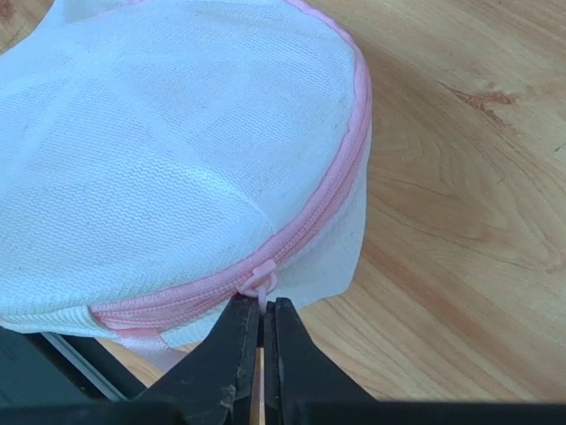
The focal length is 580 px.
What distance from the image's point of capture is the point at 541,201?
8.82 inches

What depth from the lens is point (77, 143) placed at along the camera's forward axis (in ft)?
0.492

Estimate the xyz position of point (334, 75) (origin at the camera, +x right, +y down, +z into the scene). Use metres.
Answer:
(0.014, -0.038, 0.164)

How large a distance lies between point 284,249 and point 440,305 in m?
0.121

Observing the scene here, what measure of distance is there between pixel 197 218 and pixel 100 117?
43mm

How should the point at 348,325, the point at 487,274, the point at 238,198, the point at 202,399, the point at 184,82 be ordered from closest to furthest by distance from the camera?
the point at 202,399 → the point at 238,198 → the point at 184,82 → the point at 487,274 → the point at 348,325

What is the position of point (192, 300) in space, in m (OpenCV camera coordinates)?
(-0.021, 0.021, 0.134)

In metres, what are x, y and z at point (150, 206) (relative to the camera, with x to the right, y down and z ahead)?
(-0.032, -0.001, 0.139)

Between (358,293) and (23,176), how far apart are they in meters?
0.151

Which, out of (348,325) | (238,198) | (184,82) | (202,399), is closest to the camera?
(202,399)

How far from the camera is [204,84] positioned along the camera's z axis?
16.1cm

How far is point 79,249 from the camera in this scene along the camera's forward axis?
5.25 inches

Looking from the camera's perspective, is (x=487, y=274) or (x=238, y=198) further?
(x=487, y=274)

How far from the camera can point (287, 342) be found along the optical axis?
10.4 cm

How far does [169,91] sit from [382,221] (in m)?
0.120

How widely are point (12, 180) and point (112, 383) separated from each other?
0.614 ft

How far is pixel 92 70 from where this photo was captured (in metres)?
0.166

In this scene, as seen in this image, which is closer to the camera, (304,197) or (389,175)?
(304,197)

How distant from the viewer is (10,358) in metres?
0.323

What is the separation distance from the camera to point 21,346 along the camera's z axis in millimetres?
319

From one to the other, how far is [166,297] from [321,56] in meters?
0.083

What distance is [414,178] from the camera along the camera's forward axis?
0.241 metres
